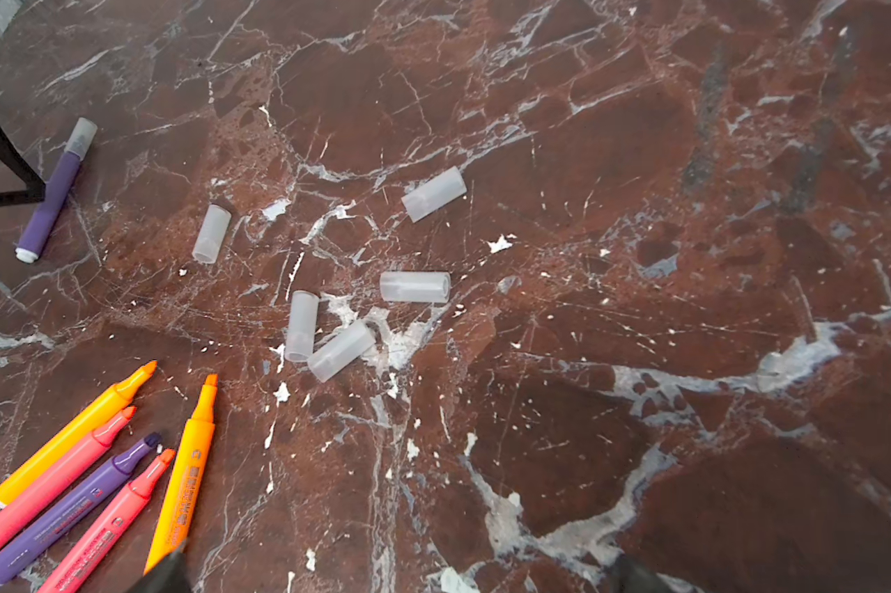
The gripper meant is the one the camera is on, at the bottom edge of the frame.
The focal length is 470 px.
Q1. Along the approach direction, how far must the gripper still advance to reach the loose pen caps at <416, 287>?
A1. 16.4 centimeters.

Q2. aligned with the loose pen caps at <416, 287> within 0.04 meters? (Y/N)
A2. Y.

